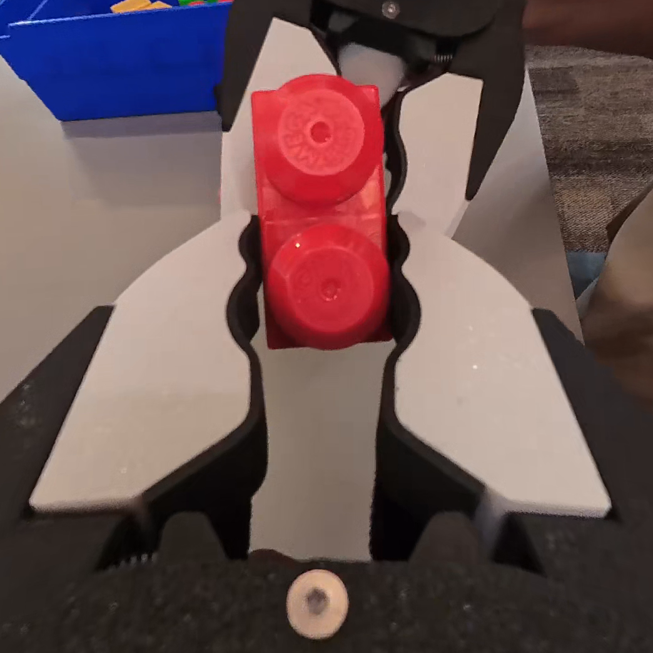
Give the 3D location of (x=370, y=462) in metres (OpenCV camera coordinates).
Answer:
(0.023, 0.065, 0.267)

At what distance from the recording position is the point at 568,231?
118.3 cm

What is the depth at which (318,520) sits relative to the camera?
0.26 m

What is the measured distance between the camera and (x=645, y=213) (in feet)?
0.99

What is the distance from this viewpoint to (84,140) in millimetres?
444

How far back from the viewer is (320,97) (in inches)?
3.74

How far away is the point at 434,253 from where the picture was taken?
10.7 centimetres

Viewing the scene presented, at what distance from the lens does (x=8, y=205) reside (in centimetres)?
41.2

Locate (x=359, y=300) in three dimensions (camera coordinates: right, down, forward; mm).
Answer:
(7, -6, 104)

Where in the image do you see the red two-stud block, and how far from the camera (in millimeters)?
[320,212], 111 millimeters

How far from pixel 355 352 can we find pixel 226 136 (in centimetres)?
17.1

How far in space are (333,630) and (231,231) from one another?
0.08 metres

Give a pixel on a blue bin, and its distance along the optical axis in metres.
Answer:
(128,37), 0.370 metres

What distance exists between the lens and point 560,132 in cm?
135.1
